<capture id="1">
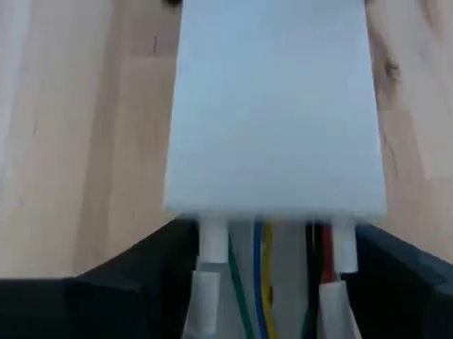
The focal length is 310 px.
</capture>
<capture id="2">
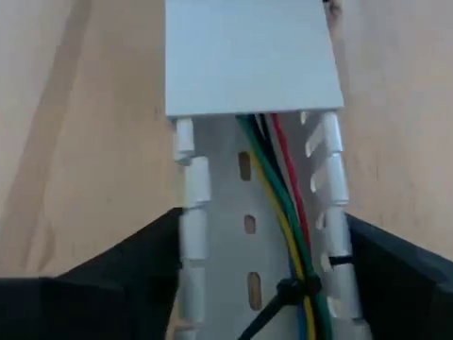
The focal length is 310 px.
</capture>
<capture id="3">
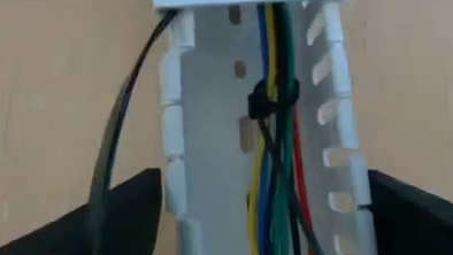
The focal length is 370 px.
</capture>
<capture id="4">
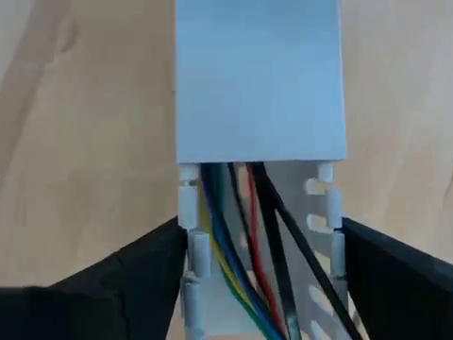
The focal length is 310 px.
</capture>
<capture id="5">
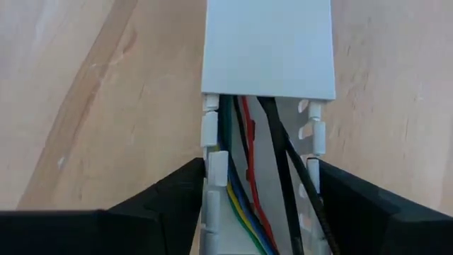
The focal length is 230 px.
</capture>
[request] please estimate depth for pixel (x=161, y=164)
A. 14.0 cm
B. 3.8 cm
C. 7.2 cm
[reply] A.
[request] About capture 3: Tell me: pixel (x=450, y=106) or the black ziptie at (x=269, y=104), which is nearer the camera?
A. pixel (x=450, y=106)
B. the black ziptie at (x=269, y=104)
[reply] B.
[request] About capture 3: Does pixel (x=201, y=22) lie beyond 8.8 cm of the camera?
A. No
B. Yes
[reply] B.
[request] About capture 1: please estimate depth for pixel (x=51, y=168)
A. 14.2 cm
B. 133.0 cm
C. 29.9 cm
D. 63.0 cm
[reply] A.
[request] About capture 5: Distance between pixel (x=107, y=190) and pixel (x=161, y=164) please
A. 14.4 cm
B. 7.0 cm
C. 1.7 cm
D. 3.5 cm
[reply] D.
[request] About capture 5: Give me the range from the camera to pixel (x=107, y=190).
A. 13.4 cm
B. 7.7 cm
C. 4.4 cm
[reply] A.
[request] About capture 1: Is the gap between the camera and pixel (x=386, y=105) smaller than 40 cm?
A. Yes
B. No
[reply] A.
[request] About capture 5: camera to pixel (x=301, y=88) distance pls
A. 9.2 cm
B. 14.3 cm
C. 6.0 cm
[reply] A.
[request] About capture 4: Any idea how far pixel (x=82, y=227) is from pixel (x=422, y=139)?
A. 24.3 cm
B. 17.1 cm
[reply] A.
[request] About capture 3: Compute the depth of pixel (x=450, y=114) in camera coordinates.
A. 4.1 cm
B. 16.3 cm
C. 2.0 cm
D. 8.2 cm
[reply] B.
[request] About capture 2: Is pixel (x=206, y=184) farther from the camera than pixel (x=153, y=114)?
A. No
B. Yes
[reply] A.
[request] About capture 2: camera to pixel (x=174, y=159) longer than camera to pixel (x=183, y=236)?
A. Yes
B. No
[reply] A.
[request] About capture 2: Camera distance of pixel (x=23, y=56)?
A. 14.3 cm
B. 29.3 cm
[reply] A.
